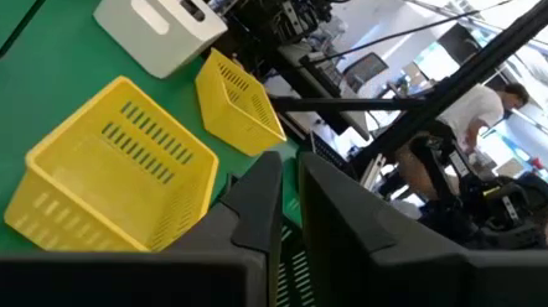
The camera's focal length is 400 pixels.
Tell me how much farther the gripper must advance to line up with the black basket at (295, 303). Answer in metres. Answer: 0.16 m
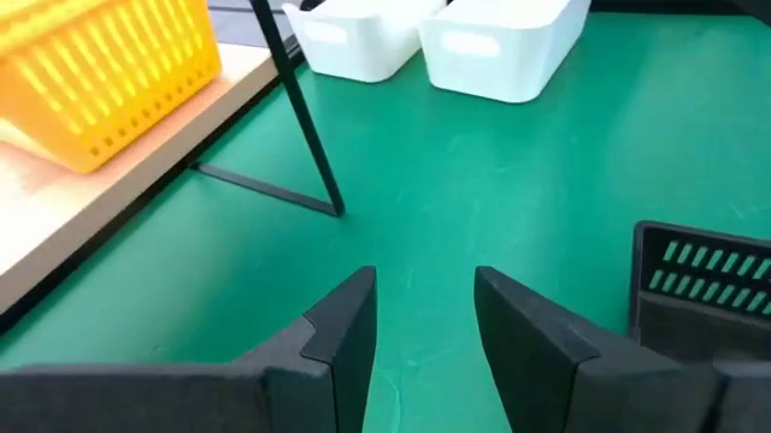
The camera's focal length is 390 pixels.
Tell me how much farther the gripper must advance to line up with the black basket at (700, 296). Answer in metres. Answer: 0.11 m
